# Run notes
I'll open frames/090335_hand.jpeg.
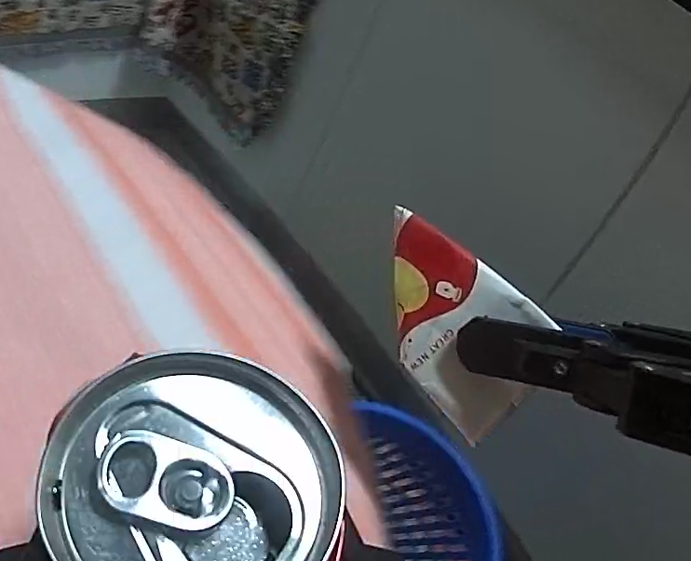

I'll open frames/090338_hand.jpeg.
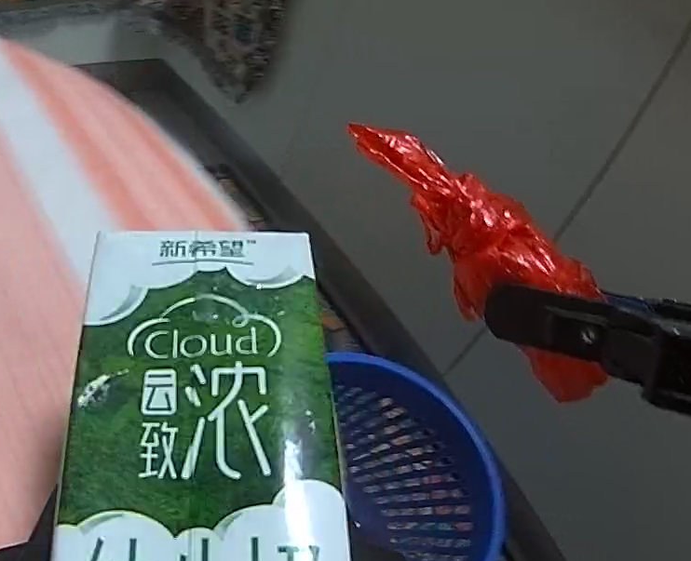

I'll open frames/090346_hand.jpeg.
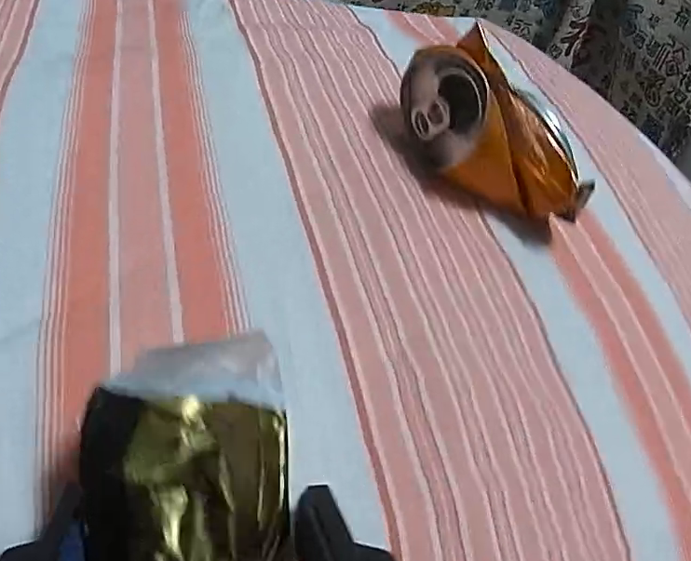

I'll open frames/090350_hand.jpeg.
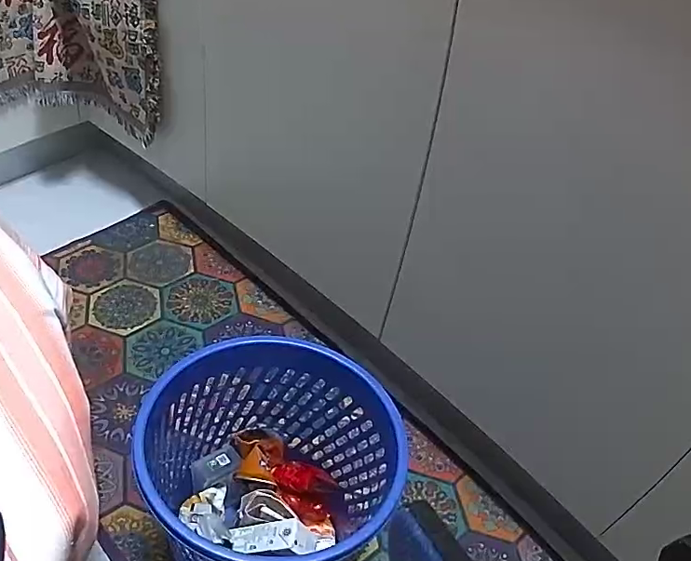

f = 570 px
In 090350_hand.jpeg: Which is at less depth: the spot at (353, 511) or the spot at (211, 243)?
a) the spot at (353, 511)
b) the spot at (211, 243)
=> a
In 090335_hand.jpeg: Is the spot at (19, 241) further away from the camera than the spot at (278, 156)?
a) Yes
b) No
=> b
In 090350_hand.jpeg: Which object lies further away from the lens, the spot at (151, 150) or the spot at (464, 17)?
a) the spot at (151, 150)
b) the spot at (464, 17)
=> a
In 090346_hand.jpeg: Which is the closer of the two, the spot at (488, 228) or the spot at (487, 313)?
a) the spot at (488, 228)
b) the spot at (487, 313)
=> b
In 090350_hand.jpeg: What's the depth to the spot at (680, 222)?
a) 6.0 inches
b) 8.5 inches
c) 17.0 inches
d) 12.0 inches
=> c
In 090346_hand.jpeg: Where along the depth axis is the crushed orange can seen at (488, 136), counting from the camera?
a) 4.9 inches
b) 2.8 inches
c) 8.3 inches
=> c
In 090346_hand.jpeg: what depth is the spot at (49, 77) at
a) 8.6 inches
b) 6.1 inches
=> a
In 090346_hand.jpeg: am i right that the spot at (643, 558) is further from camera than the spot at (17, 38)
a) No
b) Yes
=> a
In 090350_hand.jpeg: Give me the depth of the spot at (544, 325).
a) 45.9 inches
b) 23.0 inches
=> b
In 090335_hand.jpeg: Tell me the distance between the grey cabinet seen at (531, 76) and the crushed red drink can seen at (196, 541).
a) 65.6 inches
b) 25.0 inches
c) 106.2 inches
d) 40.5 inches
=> b
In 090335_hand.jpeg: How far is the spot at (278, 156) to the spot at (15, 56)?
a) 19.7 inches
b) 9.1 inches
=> a
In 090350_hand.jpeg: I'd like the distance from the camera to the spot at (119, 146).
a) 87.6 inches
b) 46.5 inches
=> b
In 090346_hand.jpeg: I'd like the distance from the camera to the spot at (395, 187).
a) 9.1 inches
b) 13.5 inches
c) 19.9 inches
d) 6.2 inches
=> a
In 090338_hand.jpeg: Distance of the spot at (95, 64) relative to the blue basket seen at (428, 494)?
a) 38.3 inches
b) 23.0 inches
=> a
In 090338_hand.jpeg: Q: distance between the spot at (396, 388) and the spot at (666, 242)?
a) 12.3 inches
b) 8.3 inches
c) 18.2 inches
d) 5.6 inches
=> a
